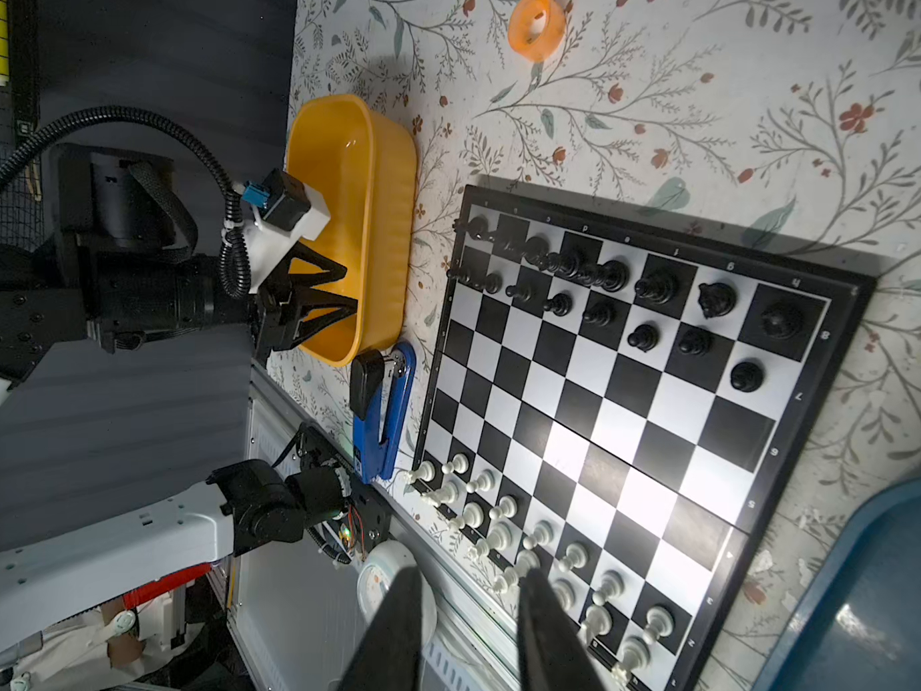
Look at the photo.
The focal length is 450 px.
**How far must you still advance to be level with the board located at [621, 437] (mm)? Answer in JSON.**
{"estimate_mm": 180}

**Work out how far left or right the board located at [621, 437] is from the claw. Measure in mm. Answer in JSON. Count right as positive.**
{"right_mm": 103}

